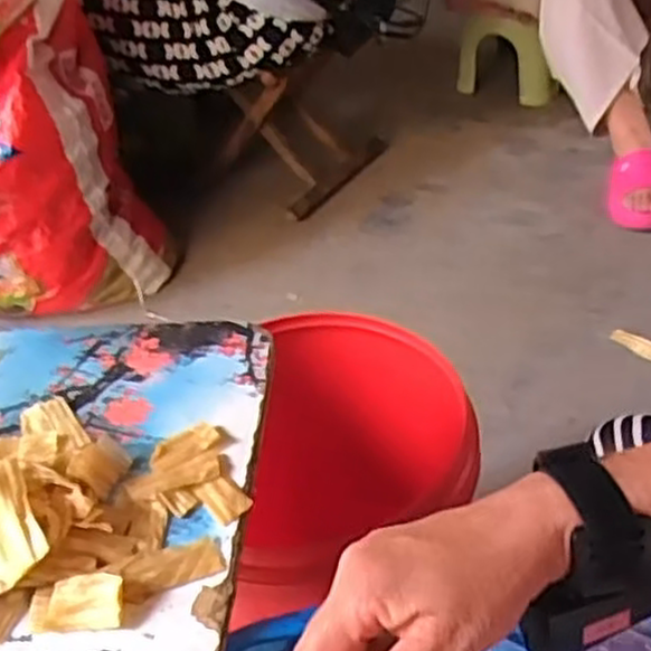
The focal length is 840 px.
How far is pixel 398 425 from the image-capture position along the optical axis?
89.0 centimetres

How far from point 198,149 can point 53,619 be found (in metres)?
1.25

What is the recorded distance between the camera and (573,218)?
148.9 cm

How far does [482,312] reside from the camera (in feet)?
4.36

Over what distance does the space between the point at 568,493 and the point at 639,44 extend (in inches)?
50.24

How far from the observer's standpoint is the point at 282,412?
92.1 centimetres

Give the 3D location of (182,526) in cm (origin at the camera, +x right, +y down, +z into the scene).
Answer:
(-8.3, 11.9, 49.3)

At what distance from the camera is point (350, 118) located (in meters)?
1.67

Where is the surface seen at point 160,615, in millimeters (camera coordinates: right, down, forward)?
(-88, 156, 446)

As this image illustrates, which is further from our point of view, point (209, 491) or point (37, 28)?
point (37, 28)

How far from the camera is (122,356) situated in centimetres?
62.3

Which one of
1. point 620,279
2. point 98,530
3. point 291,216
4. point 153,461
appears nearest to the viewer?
point 98,530

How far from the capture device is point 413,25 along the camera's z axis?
1.42 m

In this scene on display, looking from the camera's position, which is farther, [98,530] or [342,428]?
[342,428]

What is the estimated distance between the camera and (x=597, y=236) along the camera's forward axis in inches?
56.62

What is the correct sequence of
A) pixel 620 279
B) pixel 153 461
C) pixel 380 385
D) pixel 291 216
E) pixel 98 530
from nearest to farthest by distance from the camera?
1. pixel 98 530
2. pixel 153 461
3. pixel 380 385
4. pixel 620 279
5. pixel 291 216

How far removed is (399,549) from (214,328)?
34.0cm

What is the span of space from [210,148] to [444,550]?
4.513 ft

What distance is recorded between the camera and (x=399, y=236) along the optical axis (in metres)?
1.49

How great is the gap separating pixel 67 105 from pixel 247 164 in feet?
1.36

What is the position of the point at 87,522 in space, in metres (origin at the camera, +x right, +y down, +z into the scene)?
(-0.133, 0.112, 0.477)

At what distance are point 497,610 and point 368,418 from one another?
0.60 metres

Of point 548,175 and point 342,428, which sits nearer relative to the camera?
point 342,428
